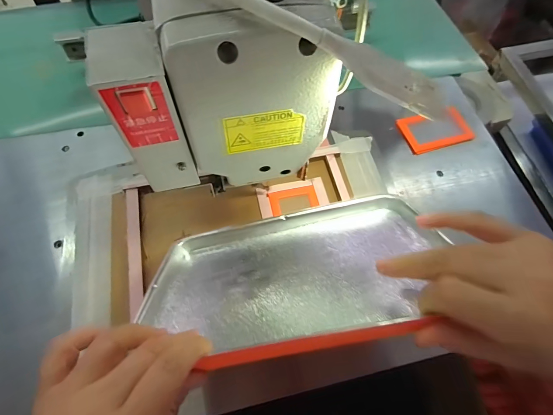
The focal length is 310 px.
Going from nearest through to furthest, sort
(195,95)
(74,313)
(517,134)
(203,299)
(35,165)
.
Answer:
(195,95) < (203,299) < (74,313) < (35,165) < (517,134)

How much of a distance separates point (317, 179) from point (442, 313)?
0.895ft

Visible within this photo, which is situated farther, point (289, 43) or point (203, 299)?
point (203, 299)

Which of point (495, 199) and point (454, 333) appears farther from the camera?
point (495, 199)

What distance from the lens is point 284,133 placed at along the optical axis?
0.24 metres

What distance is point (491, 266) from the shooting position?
0.585 ft

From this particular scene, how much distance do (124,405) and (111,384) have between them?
1.6 centimetres

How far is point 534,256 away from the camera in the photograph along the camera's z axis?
0.570ft

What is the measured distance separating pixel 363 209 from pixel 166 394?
268 mm

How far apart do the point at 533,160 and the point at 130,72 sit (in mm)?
808

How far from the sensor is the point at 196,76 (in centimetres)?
18.7

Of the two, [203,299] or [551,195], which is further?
[551,195]

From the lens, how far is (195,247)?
0.35 meters

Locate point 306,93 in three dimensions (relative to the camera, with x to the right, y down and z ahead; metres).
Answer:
(0.021, -0.078, 0.212)

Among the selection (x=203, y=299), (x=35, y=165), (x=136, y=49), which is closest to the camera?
(x=136, y=49)

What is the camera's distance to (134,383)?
0.556ft

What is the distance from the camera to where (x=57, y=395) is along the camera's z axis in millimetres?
171

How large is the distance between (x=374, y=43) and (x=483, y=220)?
0.47m

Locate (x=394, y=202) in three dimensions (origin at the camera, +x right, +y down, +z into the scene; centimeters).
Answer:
(13.0, -0.6, 34.2)

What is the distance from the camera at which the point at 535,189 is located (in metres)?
0.65

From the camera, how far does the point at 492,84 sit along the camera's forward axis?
2.242ft

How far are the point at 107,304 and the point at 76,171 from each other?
0.31 m

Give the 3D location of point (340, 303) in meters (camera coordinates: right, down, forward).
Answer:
(0.050, 0.075, 0.242)
